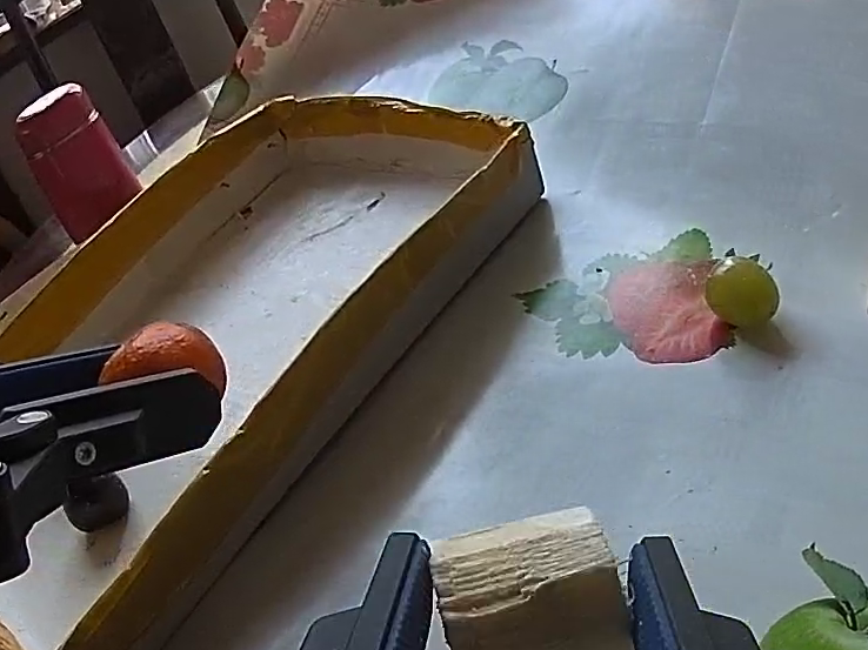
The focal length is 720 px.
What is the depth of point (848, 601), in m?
0.164
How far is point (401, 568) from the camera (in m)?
0.106
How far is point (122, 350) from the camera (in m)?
0.163
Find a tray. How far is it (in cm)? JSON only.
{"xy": [313, 236], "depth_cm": 35.1}
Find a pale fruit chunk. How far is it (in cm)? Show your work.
Position in the image: (535, 618)
Edges: (443, 631), (619, 584)
Apparent size = √((619 - 443)² + (631 - 584)²) = 182 px
Real size ≈ 2.9 cm
Depth = focal length × real size / apparent size = 720 × 2.9 / 182 = 11.5 cm
